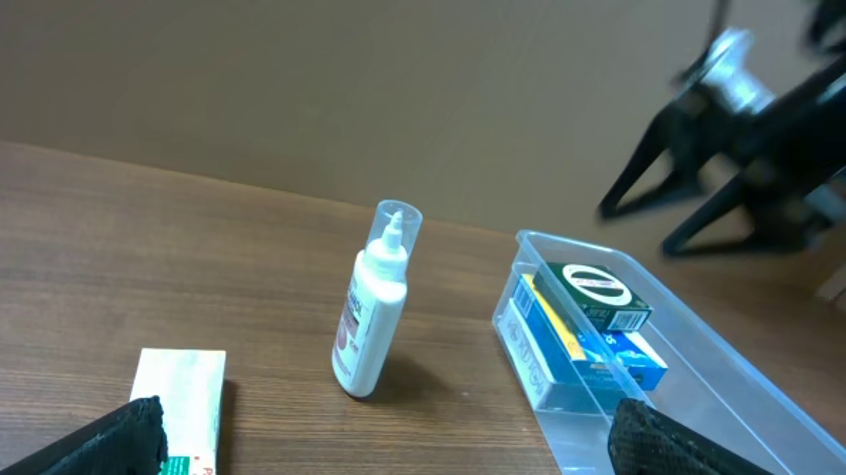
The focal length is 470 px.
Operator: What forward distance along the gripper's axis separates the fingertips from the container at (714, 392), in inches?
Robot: 7.8
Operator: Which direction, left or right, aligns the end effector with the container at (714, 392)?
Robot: right
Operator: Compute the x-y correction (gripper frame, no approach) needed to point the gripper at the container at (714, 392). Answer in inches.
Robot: 9.6 right / 6.8 down
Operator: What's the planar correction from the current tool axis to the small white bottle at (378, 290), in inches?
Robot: 0.3 left / 2.9 down
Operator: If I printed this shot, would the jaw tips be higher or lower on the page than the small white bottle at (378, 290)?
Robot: lower
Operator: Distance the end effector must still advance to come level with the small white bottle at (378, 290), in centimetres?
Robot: 17.9
